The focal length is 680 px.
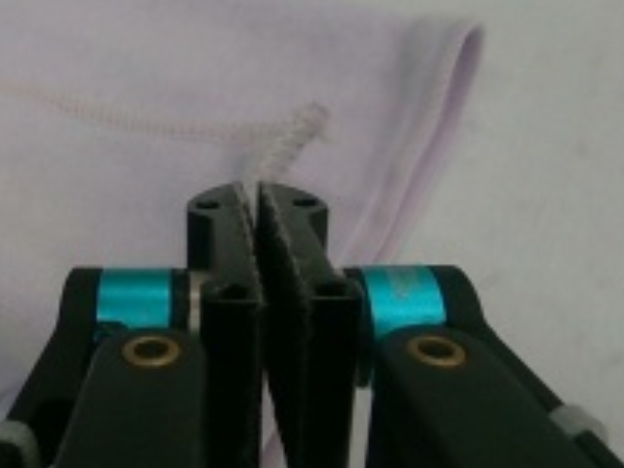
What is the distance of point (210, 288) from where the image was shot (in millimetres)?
81

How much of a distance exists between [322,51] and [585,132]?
6.6 cm

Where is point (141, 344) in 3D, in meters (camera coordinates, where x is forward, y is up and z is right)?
(0.070, -0.012, -0.018)

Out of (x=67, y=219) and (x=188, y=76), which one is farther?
(x=188, y=76)

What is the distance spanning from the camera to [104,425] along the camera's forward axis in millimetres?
58

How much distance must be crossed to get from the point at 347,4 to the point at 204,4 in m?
0.04

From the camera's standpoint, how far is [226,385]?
79 mm

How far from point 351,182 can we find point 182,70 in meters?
0.06

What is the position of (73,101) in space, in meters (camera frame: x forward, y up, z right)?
(0.172, 0.035, -0.063)

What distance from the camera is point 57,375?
0.227 ft

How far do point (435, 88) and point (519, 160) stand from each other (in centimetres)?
2.7

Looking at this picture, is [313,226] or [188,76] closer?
[313,226]

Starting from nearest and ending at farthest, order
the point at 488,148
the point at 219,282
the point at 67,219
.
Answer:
the point at 219,282, the point at 67,219, the point at 488,148

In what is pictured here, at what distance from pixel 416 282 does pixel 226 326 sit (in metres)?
0.02

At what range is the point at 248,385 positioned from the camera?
0.08m

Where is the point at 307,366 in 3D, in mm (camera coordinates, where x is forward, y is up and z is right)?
(80, -15, -1)

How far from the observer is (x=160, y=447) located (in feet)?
0.19

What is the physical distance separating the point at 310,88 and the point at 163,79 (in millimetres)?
39

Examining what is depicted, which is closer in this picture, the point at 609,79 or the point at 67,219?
the point at 67,219

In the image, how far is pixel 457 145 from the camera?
17.4 centimetres

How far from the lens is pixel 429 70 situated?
183 millimetres

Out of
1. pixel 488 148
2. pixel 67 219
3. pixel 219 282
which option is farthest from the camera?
pixel 488 148

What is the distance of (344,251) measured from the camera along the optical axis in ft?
0.48
